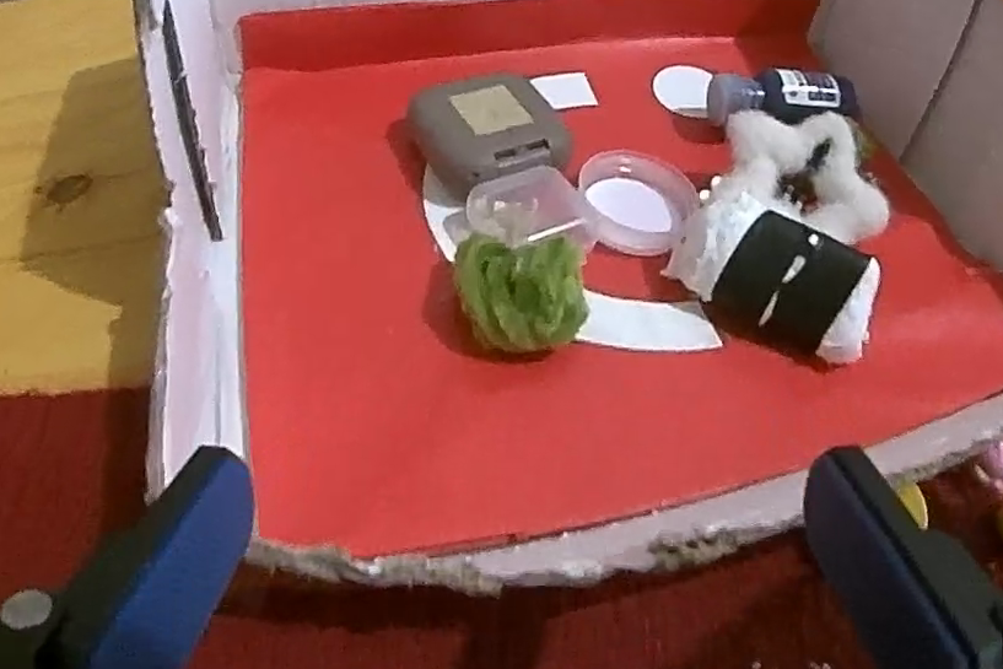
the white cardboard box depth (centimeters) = 25.4
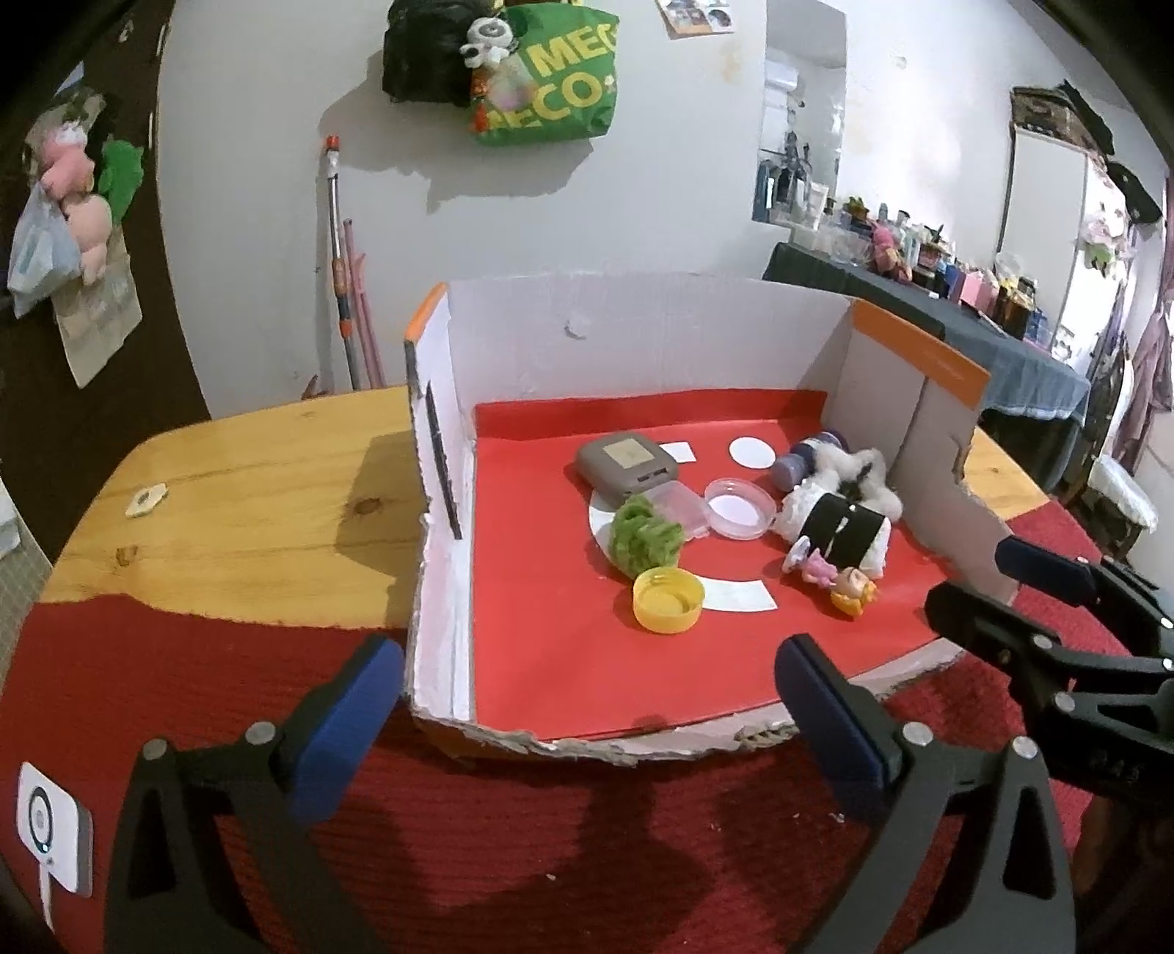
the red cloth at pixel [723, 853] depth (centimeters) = 11.6
